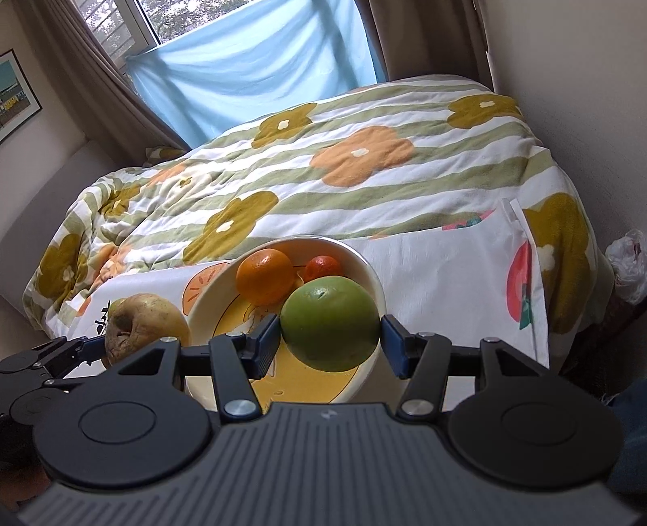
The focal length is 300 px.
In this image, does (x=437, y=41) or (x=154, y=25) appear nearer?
(x=437, y=41)

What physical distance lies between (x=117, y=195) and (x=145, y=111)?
21.40 inches

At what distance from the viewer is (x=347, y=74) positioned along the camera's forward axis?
1.344 meters

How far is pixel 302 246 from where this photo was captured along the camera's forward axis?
30.4 centimetres

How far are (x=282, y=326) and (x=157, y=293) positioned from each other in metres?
0.349

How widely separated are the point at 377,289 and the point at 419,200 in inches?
16.20

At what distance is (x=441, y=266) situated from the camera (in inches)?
10.53

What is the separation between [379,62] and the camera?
3.987ft

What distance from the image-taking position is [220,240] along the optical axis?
0.741 metres

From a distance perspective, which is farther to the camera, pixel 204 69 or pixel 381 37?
pixel 204 69

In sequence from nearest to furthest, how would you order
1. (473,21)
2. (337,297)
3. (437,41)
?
1. (337,297)
2. (473,21)
3. (437,41)

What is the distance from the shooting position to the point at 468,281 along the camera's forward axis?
245 mm

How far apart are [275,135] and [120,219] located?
2.482 ft

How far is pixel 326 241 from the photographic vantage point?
0.290m

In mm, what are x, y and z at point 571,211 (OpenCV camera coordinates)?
(440, -68, 409)

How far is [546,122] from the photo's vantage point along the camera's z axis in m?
0.733

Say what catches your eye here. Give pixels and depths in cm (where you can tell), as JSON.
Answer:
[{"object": "apple", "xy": [141, 323], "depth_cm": 17.6}, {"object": "green fruit", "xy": [330, 323], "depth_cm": 12.4}, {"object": "white plastic bag", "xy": [629, 266]}]

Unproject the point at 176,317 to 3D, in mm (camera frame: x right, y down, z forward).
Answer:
(-110, 50, 196)
